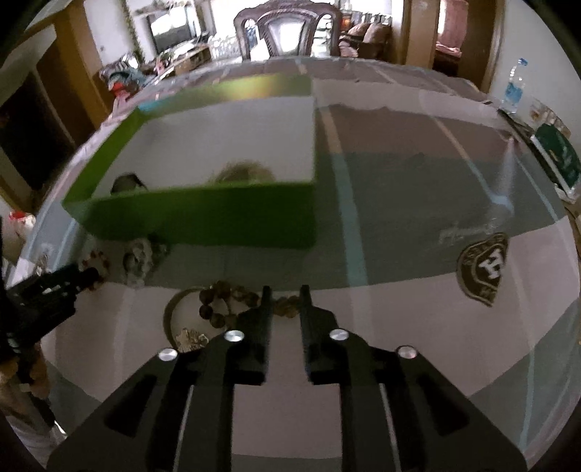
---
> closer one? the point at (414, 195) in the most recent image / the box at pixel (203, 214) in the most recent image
the box at pixel (203, 214) in the most recent image
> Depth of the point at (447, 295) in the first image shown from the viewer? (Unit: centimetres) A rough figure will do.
15 centimetres
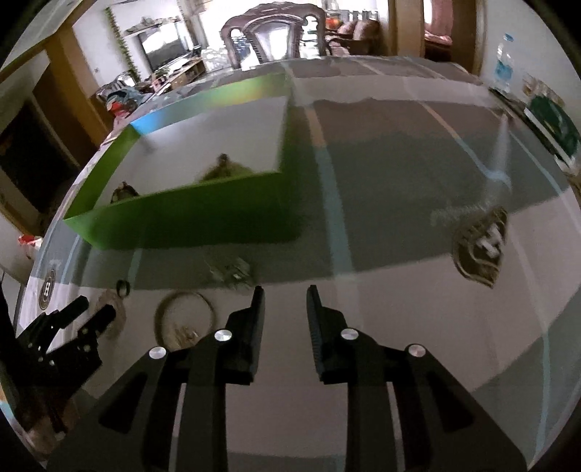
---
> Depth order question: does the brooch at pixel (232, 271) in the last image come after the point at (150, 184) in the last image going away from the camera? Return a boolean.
false
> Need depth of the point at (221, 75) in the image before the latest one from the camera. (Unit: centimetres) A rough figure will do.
46 centimetres
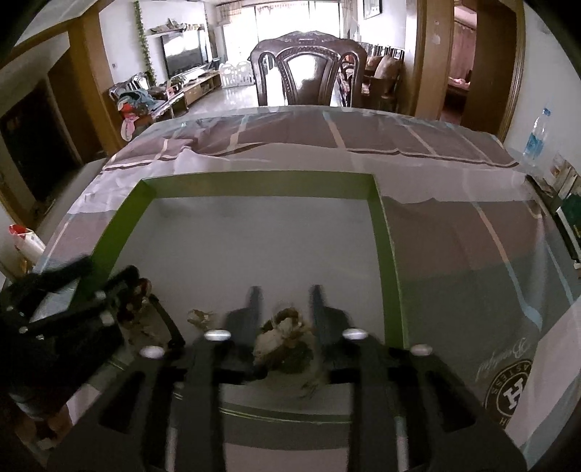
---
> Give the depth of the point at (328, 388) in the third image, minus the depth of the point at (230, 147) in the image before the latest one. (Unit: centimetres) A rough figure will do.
-13 centimetres
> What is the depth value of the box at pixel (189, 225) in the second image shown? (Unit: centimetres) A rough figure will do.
17 centimetres
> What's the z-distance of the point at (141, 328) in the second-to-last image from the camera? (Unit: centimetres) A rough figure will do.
16 centimetres
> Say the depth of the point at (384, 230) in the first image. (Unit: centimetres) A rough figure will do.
19 centimetres
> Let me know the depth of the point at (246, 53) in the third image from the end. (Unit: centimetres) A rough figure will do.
73 centimetres
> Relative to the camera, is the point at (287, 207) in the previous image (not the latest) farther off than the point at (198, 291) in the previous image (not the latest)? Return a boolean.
false
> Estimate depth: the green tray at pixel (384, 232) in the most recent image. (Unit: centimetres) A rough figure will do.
17 centimetres
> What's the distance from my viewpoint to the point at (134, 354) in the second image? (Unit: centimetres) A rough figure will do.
15 centimetres
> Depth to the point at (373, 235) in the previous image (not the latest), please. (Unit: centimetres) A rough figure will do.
17 centimetres
